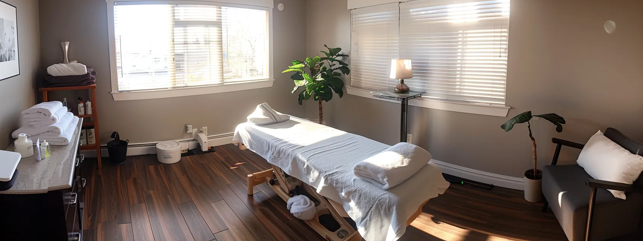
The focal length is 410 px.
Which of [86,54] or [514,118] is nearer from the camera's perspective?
[514,118]

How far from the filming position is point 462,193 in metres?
3.57

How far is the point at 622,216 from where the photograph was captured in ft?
8.28

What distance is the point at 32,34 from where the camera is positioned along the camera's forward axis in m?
3.66

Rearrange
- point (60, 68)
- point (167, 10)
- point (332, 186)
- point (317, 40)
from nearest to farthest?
1. point (332, 186)
2. point (60, 68)
3. point (167, 10)
4. point (317, 40)

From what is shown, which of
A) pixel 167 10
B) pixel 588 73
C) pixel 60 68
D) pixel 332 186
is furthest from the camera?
pixel 167 10

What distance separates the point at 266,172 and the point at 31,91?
2.16 meters

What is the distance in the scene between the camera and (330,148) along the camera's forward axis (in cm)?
300

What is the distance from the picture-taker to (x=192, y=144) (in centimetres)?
482

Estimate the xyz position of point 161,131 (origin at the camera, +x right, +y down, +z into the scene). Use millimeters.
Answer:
(-1802, 121, 4652)

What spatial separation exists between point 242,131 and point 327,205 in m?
1.23

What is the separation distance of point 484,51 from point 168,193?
2.98 metres

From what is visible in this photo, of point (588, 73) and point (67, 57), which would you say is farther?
point (67, 57)

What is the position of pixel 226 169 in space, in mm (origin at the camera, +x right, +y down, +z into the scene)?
(-964, 493, 4199)

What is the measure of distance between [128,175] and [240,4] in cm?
230

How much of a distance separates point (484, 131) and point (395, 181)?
177 centimetres

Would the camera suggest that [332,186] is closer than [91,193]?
Yes

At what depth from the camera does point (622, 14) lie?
2.96m

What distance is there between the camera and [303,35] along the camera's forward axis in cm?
557

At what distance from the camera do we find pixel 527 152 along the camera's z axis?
3515 mm

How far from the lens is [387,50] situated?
439 centimetres

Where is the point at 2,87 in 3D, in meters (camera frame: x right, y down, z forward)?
(-2.15, -0.22, 2.77)

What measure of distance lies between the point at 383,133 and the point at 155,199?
246cm
